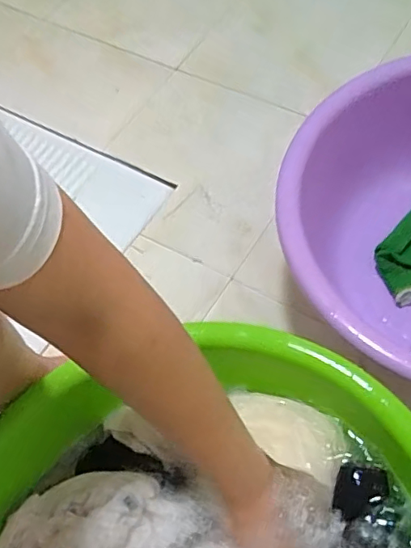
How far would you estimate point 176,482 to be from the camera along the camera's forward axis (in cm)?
50.3

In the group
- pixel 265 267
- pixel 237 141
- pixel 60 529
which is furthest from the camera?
pixel 237 141

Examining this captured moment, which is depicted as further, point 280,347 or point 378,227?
point 378,227

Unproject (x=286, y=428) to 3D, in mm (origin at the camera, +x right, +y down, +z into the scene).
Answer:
(77, 146, 494)

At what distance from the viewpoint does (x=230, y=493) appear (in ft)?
1.55

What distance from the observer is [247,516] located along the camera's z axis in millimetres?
463

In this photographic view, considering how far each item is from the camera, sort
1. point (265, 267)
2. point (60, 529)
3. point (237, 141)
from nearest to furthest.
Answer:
point (60, 529), point (265, 267), point (237, 141)

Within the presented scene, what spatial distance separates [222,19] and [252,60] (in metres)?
0.13

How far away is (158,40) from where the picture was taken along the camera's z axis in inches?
38.32

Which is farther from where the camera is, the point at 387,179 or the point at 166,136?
the point at 166,136

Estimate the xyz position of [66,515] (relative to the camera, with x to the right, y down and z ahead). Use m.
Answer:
(-0.118, 0.209, 0.470)

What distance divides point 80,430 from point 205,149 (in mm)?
487

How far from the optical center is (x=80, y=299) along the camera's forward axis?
0.32 metres

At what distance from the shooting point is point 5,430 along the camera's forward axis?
476mm

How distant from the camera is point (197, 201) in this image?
30.57 inches

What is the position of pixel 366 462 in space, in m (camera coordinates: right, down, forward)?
(0.144, 0.169, 0.461)

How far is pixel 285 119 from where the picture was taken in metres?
0.83

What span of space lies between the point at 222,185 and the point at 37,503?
47.5 centimetres

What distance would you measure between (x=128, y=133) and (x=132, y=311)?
1.970 ft

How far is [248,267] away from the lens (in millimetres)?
704

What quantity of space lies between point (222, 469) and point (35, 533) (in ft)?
0.54

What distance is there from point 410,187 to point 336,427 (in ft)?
1.28

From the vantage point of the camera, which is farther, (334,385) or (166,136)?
(166,136)
